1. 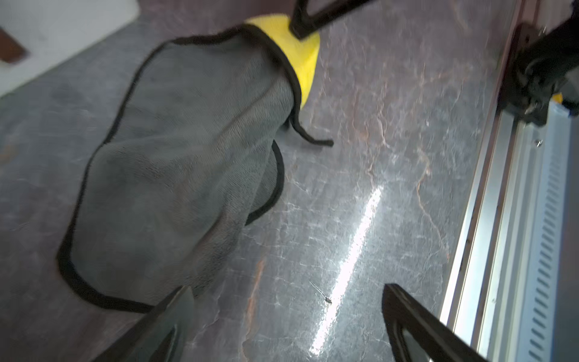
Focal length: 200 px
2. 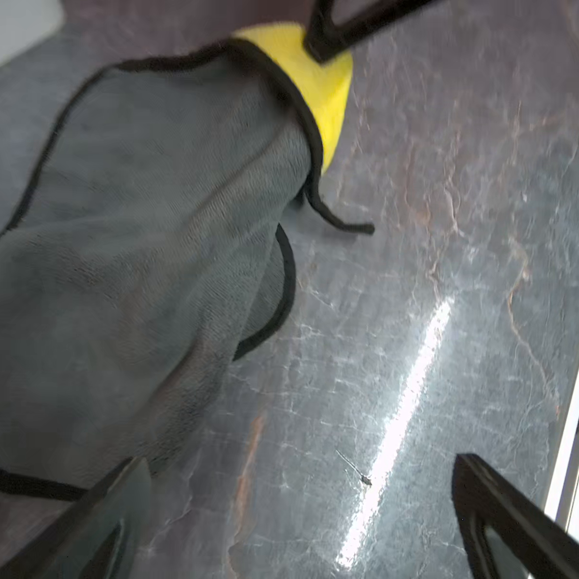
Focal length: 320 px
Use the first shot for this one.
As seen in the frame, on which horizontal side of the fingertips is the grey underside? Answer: Left
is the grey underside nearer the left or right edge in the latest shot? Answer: Left
